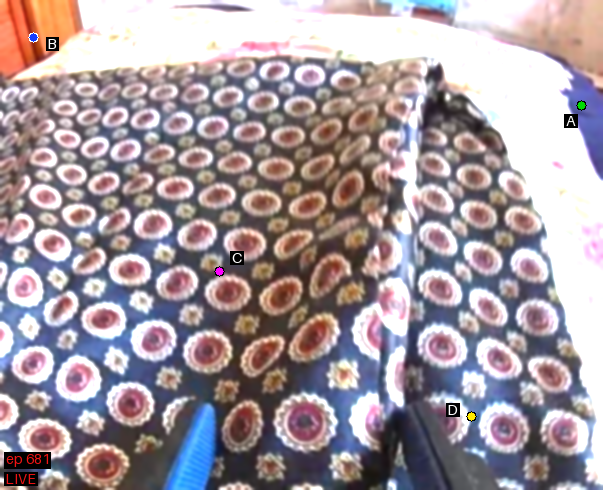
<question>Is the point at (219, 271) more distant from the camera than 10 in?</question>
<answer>No</answer>
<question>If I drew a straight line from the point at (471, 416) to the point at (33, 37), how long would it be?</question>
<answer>About 58.8 in</answer>
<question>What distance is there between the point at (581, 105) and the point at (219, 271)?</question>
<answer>About 44.4 in</answer>
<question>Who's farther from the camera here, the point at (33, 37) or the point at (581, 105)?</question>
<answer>The point at (33, 37)</answer>
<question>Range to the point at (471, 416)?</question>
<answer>About 5.6 in</answer>
